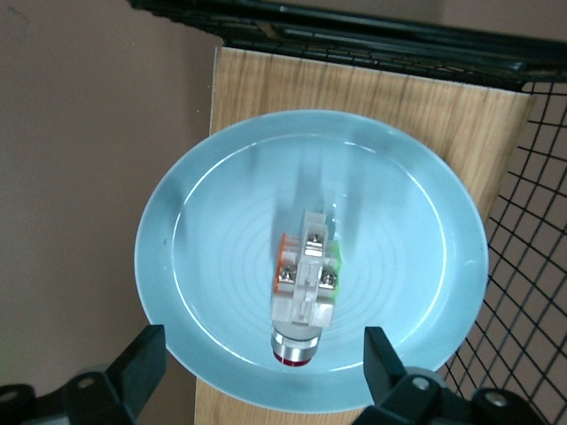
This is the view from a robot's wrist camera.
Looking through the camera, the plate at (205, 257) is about 0.199 m away.
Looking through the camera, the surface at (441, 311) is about 0.191 m away.
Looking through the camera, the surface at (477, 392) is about 0.100 m away.
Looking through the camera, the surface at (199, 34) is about 0.298 m away.
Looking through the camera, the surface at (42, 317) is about 0.424 m away.
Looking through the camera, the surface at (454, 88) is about 0.162 m away.
